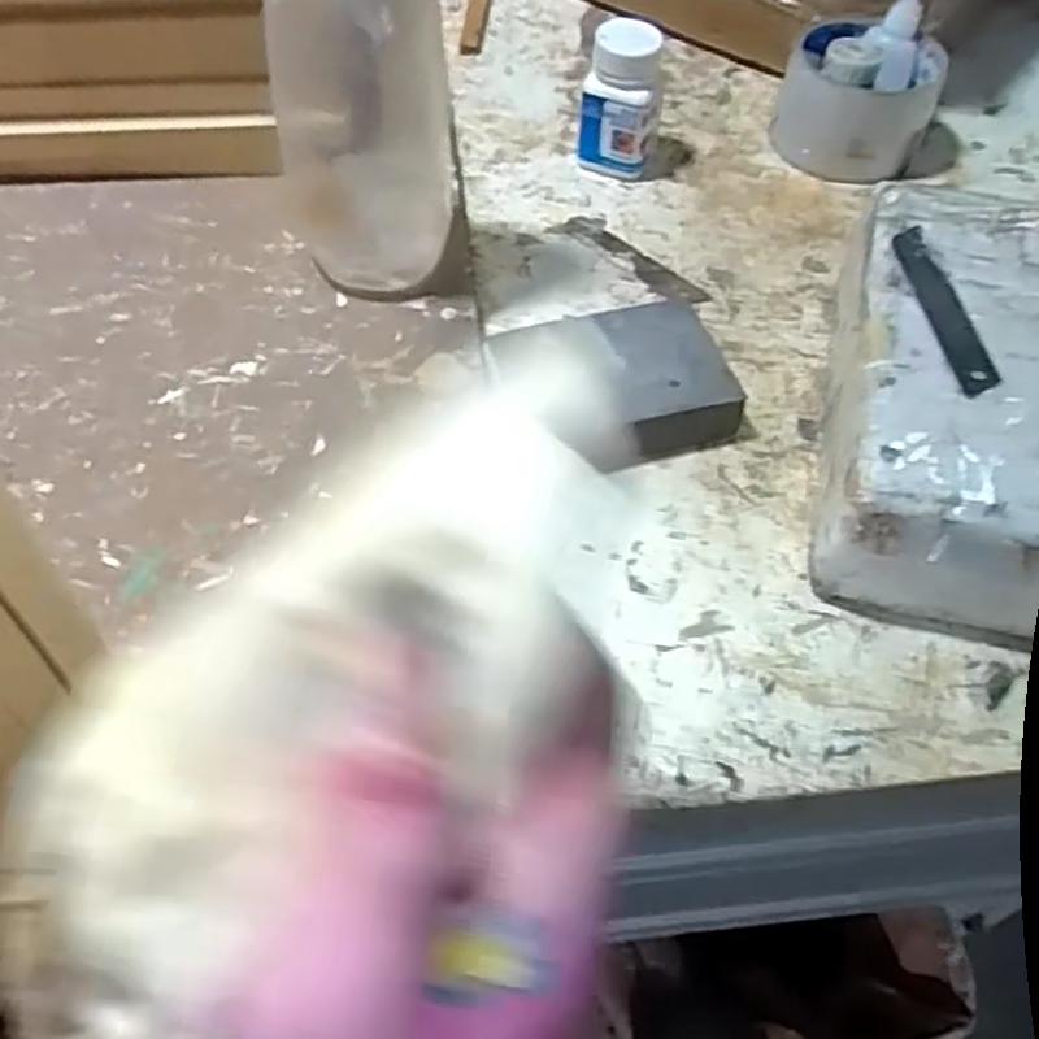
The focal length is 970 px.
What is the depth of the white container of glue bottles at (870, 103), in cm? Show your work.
Edge pixels: (896, 0), (896, 177)
Actual size parallel to the image plane ~ 10.2 cm
Size in the image = 177 - 0 = 177 px
Distance = focal length * actual size / size in the image = 970 * 10.2 / 177 = 55.9 cm
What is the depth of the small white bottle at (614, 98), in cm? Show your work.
Edge pixels: (632, 18), (609, 176)
Actual size parallel to the image plane ~ 8.8 cm
Size in the image = sqrt((632 - 609)**2 + (176 - 18)**2) = 160 px
Distance = focal length * actual size / size in the image = 970 * 8.8 / 160 = 53.4 cm
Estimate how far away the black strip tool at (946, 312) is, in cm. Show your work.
Edge pixels: (903, 229), (985, 392)
Actual size parallel to the image plane ~ 7.4 cm
Size in the image = sqrt((985 - 903)**2 + (392 - 229)**2) = 182 px
Distance = focal length * actual size / size in the image = 970 * 7.4 / 182 = 39.4 cm
